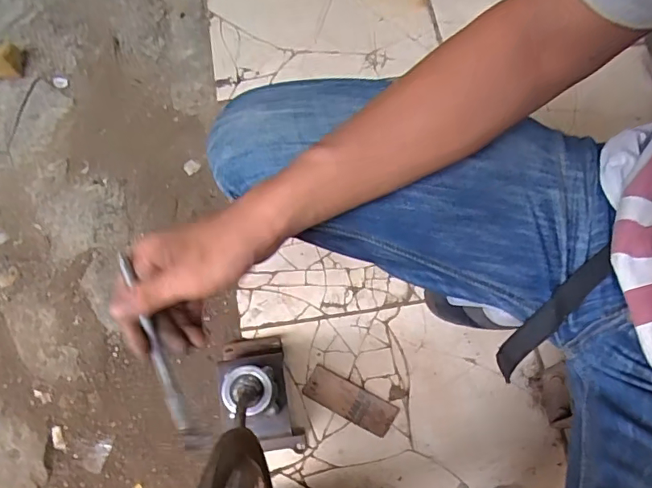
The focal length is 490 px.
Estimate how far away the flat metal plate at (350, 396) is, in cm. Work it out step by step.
Edges: (307, 377), (392, 424)
Actual size ~ 13.2 cm
Size in the image = sqrt((392 - 307)**2 + (424 - 377)**2) = 97 px
Distance = focal length * actual size / size in the image = 490 * 13.2 / 97 = 66.7 cm
